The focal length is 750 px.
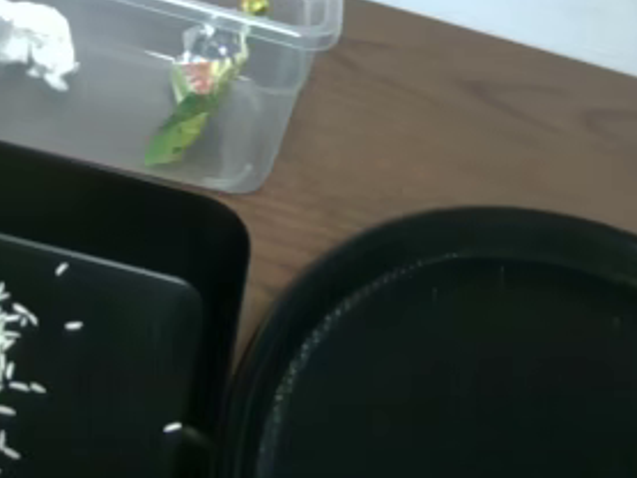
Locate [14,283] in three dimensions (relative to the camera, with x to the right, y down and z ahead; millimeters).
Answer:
(-119, 17, 289)

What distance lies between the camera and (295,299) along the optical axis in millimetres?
309

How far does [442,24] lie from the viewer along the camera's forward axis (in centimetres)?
60.3

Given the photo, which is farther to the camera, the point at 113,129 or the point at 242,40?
the point at 113,129

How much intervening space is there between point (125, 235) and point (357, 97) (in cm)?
21.9

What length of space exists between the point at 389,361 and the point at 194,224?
0.10 m

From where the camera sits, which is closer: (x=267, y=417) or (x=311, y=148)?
(x=267, y=417)

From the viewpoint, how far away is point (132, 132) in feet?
1.14

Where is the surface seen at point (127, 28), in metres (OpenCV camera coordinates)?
(-0.080, -0.088, 0.306)

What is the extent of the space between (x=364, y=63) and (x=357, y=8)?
0.09 m

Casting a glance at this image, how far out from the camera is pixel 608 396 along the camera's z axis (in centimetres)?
34.2

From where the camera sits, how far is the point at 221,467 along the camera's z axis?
9.16 inches

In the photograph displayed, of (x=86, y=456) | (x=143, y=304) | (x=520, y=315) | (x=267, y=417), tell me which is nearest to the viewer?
(x=86, y=456)

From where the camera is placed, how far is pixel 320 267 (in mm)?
324

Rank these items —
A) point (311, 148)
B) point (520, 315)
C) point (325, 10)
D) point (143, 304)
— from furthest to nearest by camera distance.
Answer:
1. point (311, 148)
2. point (520, 315)
3. point (325, 10)
4. point (143, 304)

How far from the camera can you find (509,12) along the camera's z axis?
1.994 ft

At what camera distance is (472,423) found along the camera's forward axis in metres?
0.31

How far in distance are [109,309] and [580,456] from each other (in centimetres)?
20.0

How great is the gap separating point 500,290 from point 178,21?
7.86 inches

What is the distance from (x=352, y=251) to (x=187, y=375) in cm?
9.7

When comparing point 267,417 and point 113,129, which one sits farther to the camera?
point 113,129

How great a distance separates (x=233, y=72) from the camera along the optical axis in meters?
0.32

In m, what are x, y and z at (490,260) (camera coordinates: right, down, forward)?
(0.088, 0.011, 0.386)
